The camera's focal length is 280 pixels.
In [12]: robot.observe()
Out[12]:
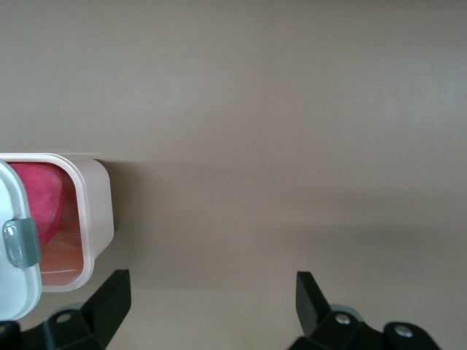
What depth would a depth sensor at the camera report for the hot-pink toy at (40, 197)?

449 mm

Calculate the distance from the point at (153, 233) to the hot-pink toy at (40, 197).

224 mm

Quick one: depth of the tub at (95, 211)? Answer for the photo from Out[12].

483 mm

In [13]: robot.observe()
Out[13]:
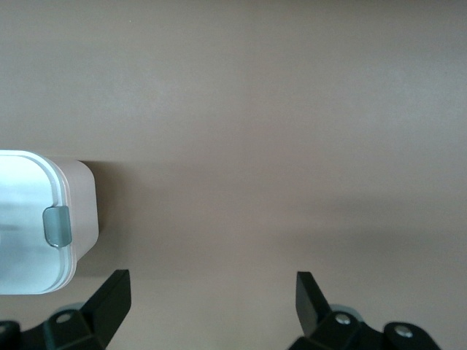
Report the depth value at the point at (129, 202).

593 mm

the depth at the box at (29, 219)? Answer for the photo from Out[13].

427 mm

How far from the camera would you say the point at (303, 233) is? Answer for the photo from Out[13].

591 mm

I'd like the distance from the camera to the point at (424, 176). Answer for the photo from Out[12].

547 mm

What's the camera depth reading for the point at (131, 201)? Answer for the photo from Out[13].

593 mm

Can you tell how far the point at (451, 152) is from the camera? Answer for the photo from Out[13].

556 mm

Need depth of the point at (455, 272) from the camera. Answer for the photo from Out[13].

594 mm

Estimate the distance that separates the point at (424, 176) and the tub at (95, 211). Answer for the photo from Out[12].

618 mm

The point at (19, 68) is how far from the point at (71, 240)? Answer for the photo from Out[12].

360 mm

